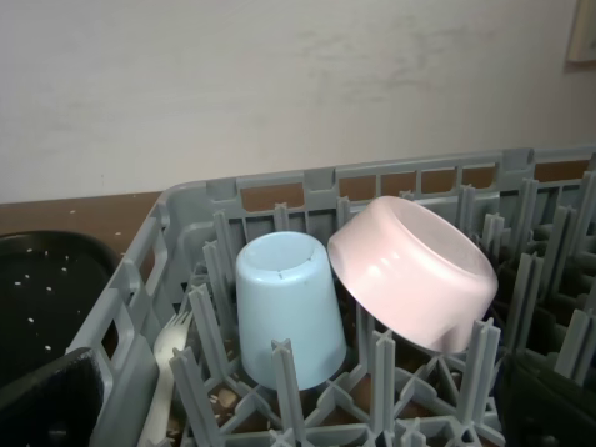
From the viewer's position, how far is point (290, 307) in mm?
240

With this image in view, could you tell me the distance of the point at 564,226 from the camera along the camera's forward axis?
36.1cm

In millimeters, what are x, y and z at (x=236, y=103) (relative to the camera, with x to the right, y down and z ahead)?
(-90, -177, 593)

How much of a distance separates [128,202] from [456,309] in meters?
0.531

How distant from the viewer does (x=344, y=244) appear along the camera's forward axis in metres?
0.274

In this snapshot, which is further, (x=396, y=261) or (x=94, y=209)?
(x=94, y=209)

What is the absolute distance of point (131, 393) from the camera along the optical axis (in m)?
0.255

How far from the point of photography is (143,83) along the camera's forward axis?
58.1cm

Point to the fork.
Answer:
(173, 342)

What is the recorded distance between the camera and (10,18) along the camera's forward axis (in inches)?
21.40

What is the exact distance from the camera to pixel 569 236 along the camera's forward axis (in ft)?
1.216

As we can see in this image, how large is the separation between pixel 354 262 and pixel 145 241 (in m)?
0.161

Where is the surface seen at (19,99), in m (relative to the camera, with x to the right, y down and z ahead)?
(-0.417, -0.186, 0.596)

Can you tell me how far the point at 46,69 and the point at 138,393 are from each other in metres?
0.525

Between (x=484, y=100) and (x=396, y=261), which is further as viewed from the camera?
(x=484, y=100)

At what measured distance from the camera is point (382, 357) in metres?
0.219

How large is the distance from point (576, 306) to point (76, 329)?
1.408 feet

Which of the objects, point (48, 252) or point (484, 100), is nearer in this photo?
point (48, 252)
